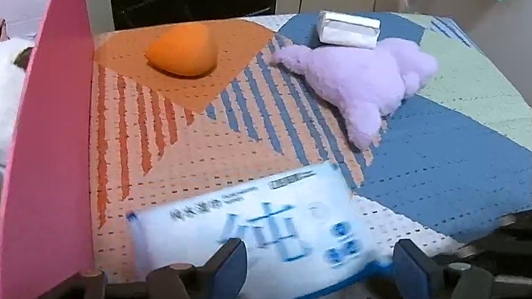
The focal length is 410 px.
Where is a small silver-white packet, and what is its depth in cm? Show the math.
Location: (347, 29)
Opposite edges: (316, 26), (379, 34)
Span in the image = √((379 - 316)² + (34 - 26)²) = 64 px
Actual span ≈ 4.6 cm
Distance = focal length · actual span / span in the image = 410 · 4.6 / 64 = 29.5 cm
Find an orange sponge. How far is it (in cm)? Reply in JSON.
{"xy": [182, 51], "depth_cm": 27.9}
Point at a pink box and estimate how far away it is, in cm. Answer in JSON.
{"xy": [47, 120], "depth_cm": 14.4}
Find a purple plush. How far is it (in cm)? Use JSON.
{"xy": [361, 81], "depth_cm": 27.8}
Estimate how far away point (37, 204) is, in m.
0.12
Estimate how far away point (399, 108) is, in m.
0.32
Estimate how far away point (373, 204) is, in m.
0.25
